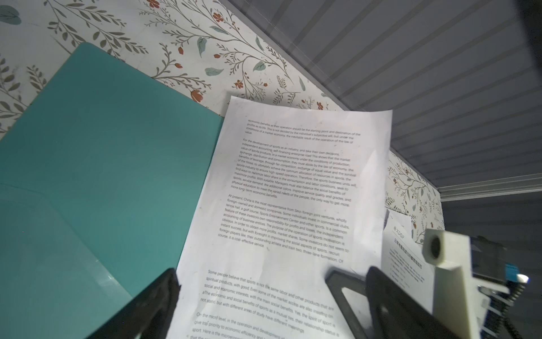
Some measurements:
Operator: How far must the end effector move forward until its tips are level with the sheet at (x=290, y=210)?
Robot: Around 5 inches forward.
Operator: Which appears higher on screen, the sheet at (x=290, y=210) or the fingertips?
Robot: The sheet at (x=290, y=210) is higher in the camera image.
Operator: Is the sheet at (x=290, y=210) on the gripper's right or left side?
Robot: Right!
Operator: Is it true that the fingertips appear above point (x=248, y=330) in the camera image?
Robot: Yes.
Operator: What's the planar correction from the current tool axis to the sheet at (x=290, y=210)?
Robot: Move 1 inch right and 2 inches down.
